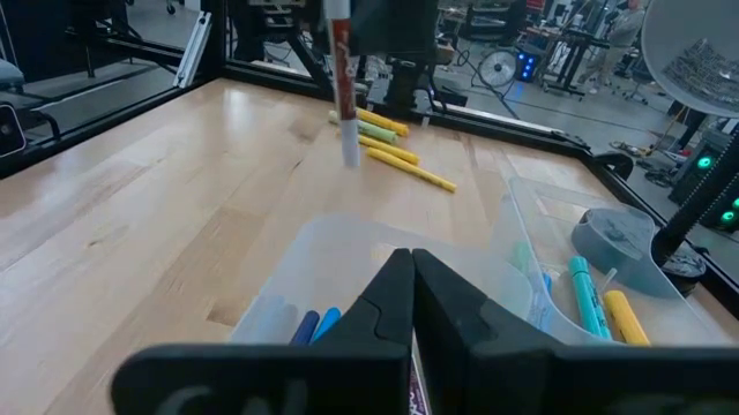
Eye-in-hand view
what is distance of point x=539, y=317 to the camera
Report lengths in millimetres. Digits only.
227
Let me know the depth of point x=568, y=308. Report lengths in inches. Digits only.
13.4
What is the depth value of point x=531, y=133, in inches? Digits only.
29.0
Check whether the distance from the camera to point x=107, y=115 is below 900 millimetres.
yes
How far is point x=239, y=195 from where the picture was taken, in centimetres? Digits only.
39.3
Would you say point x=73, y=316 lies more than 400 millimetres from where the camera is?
no
